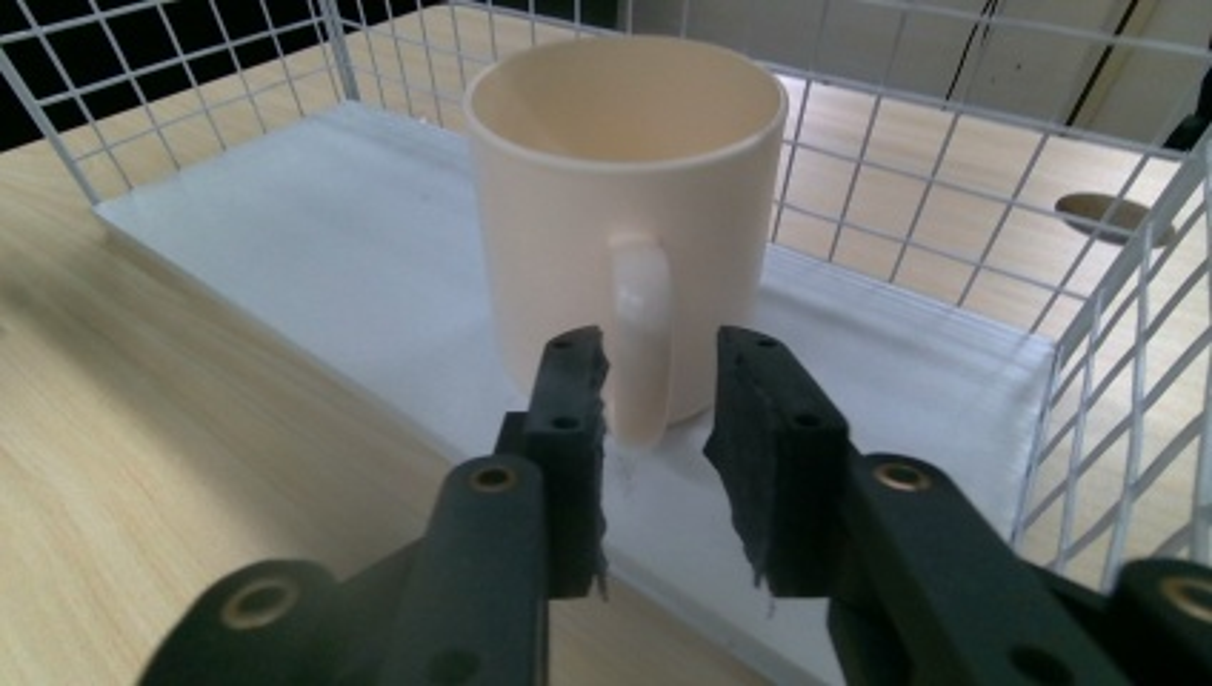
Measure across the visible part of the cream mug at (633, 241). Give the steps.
Actual span ≈ 7.7 cm
Opposite edges: (484, 241), (764, 241)
Span in the image = 764 − 484 = 280 px
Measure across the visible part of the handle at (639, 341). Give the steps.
Actual span ≈ 4.8 cm
Opposite edges: (638, 444), (641, 236)
Span in the image = √((641 − 638)² + (444 − 236)²) = 208 px
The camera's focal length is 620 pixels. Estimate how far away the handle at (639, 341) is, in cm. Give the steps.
Depth = focal length × actual span / span in the image = 620 × 4.8 / 208 = 14.3 cm
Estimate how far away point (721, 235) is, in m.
0.157
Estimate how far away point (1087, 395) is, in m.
0.166
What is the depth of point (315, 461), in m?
0.204
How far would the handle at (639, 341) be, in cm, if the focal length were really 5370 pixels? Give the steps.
Depth = focal length × actual span / span in the image = 5370 × 4.8 / 208 = 123.9 cm
